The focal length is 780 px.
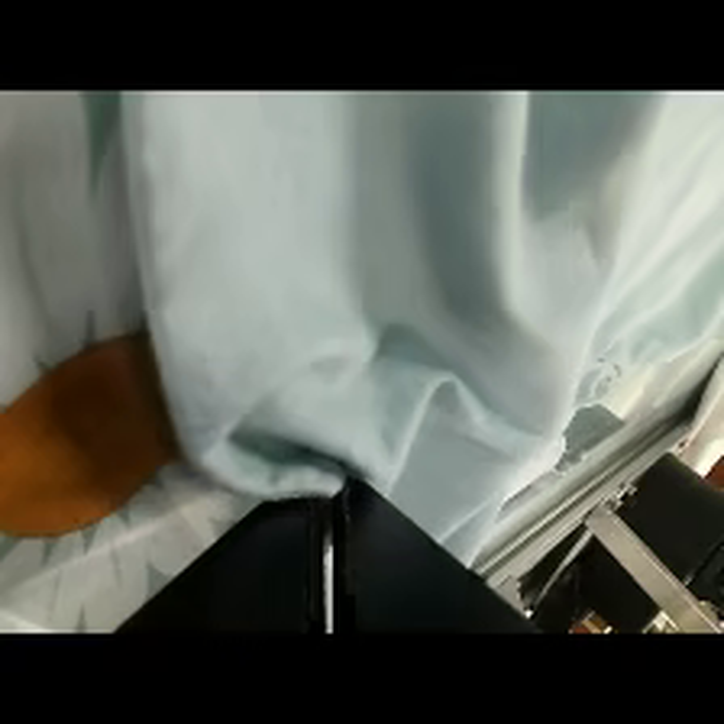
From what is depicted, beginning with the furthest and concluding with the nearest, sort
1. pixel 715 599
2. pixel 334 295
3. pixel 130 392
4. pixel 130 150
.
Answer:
pixel 715 599 → pixel 334 295 → pixel 130 392 → pixel 130 150

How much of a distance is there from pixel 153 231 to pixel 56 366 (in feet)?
0.074

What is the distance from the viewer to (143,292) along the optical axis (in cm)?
10.5

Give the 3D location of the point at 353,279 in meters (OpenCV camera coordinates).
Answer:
(0.003, -0.017, 0.136)

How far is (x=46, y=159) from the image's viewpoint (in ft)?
0.279

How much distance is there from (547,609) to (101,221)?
0.587 metres

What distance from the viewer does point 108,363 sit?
107mm

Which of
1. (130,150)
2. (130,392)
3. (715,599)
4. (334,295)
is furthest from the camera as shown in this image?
(715,599)

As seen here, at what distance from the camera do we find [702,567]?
56.0cm

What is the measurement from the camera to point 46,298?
3.76 inches

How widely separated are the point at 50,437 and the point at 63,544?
24 millimetres

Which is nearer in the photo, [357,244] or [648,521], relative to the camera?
[357,244]

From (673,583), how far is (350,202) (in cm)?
48.9

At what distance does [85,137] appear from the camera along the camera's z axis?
0.284ft

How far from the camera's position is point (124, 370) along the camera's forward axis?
0.110m

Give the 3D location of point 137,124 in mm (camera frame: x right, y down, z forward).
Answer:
(-23, -29, 91)

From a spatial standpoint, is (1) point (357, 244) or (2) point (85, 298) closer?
(2) point (85, 298)

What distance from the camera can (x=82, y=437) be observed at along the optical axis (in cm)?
11.3

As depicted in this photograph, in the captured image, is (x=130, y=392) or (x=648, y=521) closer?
(x=130, y=392)

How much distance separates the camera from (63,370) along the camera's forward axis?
0.340 ft

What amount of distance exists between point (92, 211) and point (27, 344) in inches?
0.75

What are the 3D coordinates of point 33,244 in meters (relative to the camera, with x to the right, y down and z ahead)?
(-0.035, -0.015, 0.090)

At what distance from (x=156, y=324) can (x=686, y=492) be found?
0.563m
